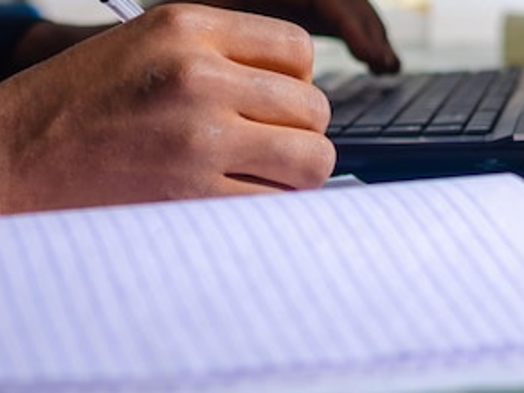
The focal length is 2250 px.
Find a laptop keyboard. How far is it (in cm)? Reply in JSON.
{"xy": [420, 103], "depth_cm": 104.1}
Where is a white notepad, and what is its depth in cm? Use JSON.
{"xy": [260, 305], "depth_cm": 70.6}
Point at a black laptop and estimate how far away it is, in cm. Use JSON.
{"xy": [443, 123], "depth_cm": 96.3}
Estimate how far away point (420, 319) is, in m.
0.701
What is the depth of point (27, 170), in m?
0.830
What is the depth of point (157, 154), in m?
0.824
